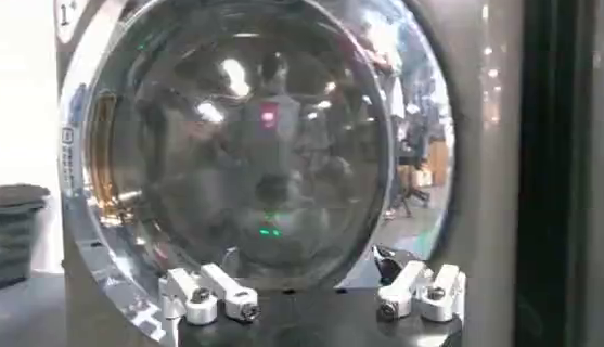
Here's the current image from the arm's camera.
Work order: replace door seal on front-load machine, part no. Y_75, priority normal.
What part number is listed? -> The part number listed is Y_75.
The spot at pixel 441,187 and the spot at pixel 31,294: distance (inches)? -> 68.4 inches
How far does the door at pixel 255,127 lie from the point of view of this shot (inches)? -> 19.7 inches
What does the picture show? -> The picture shows a robot gripper in front of a machine with a large, round, reflective glass door.
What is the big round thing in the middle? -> It is a round, shiny door with a dark glass window, like the door of a front-loading washer or dryer.
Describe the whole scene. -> A large round glass door with a shiny metallic rim fills most of the view, reflecting lights and the surrounding room. Silver gripper jaws and a black part of the gripper show along the bottom edge. A dark object sits at the far left against a bright background.
